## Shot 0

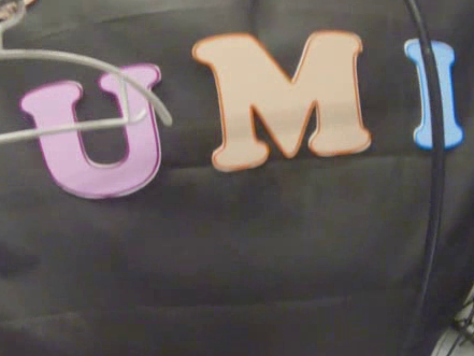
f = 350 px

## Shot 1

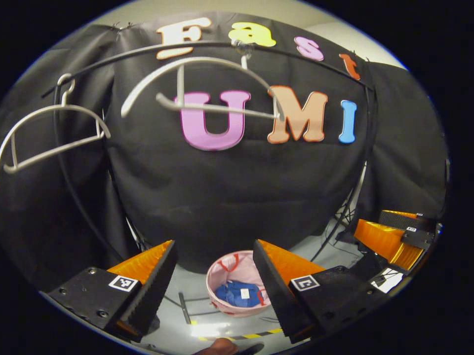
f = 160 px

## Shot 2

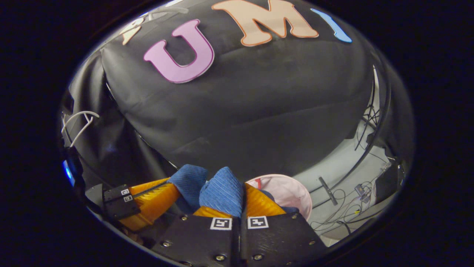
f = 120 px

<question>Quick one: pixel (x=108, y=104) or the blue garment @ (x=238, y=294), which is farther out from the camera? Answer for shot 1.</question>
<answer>The blue garment @ (x=238, y=294) is farther.</answer>
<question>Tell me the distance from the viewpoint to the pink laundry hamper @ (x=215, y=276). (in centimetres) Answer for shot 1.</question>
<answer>Estimated at 60.1 centimetres.</answer>
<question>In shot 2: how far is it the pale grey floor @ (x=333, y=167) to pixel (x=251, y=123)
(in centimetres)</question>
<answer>Best guess: 84.8 centimetres.</answer>
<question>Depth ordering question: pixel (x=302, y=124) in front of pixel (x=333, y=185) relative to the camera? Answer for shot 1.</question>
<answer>yep</answer>
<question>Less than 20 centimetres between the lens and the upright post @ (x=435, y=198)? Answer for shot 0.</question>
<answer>nope</answer>
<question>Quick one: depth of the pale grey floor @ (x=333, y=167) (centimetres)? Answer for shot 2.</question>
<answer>About 72.0 centimetres.</answer>
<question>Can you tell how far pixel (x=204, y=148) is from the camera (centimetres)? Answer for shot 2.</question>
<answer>That's 57.5 centimetres.</answer>
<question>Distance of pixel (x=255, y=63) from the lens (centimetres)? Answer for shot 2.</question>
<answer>Somewhere near 34.3 centimetres.</answer>
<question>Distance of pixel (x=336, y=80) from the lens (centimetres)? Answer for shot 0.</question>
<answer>Estimated at 67.7 centimetres.</answer>
